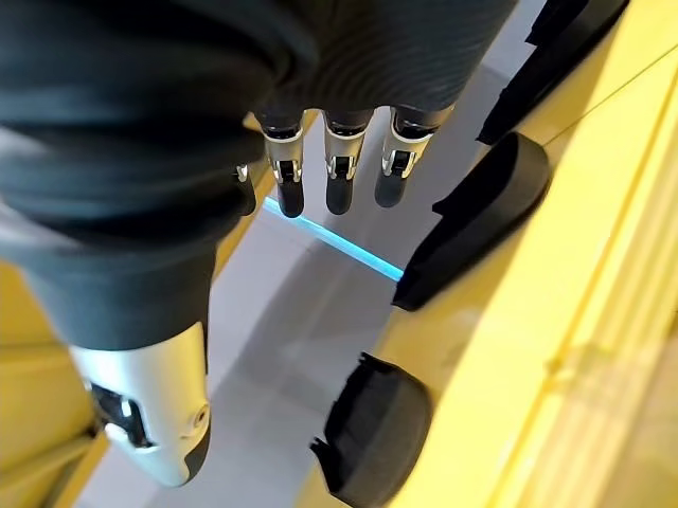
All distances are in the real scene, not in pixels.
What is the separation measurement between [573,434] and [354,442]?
0.758 ft

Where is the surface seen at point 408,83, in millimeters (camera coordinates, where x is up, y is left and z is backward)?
(47, -21, -84)

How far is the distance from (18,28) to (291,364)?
77.7 centimetres

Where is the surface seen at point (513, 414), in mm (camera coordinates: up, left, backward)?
(-75, -98, -174)

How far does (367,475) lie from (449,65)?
240 millimetres

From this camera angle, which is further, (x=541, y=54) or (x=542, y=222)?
(x=541, y=54)

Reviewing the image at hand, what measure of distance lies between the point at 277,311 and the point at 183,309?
75.3cm

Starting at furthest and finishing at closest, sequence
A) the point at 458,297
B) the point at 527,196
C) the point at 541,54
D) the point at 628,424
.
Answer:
the point at 541,54
the point at 458,297
the point at 527,196
the point at 628,424

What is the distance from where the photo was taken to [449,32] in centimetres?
7.1

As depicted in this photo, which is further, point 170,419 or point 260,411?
point 260,411

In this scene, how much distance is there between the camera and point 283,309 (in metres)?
0.804

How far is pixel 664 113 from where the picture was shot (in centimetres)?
19.1

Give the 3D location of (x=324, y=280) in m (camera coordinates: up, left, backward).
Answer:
(-0.026, -0.004, -0.811)

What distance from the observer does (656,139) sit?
0.188 m

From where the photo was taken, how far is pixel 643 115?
0.206 meters

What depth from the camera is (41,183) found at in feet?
0.147

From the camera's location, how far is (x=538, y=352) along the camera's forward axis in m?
0.181

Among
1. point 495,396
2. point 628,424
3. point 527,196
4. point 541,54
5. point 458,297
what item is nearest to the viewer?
point 628,424

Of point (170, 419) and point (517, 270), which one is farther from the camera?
point (517, 270)

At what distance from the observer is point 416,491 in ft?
0.705

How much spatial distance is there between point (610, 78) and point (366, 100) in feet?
1.024

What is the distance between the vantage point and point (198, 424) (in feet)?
0.256

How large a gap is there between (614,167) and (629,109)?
55 millimetres
